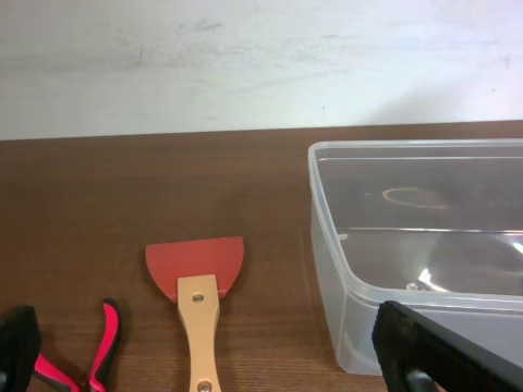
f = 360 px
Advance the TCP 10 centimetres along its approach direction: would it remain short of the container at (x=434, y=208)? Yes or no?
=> Yes.
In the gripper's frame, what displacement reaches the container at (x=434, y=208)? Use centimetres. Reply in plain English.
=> The hand-frame displacement from the fingertips to the container at (x=434, y=208) is 22.0 centimetres to the right, 8.9 centimetres down and 23.2 centimetres forward.
